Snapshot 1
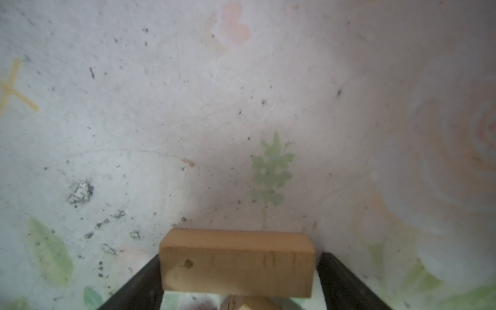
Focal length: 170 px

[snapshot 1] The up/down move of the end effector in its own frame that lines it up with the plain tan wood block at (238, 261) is 0.010 m up.
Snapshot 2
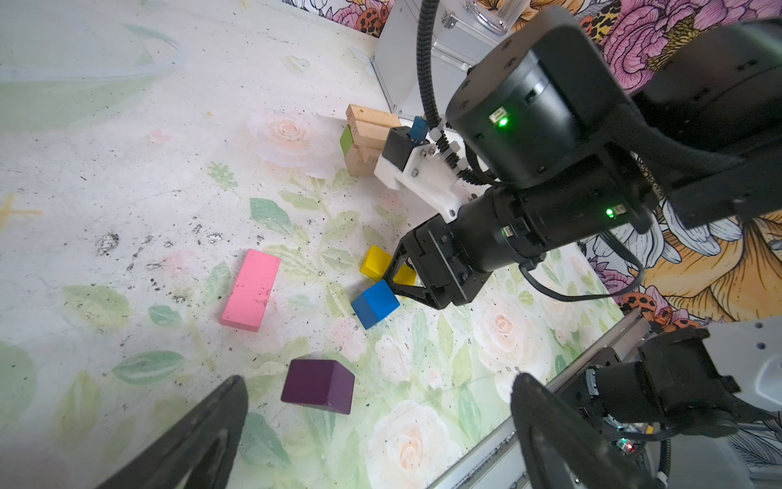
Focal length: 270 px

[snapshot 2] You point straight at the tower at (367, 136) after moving 0.012 m to the left and 0.039 m up.
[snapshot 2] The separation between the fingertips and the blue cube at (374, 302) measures 0.163 m.
